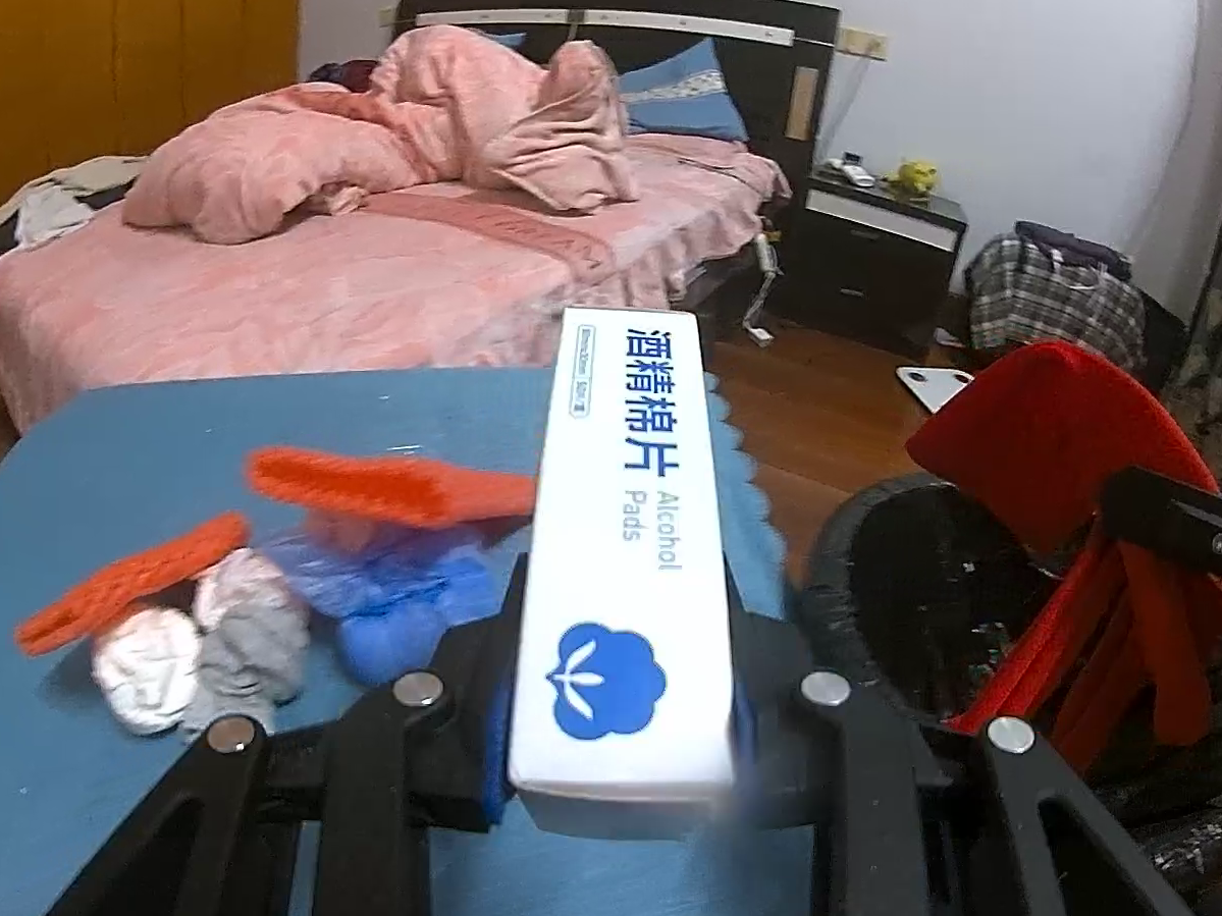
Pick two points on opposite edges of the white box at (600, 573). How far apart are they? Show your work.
True span ≈ 3.0 cm
Endpoints: (528, 573), (724, 573)
Span in pixels = 724 − 528 = 196 px
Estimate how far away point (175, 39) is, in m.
2.027
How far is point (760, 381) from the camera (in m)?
1.574
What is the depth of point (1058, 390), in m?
0.144
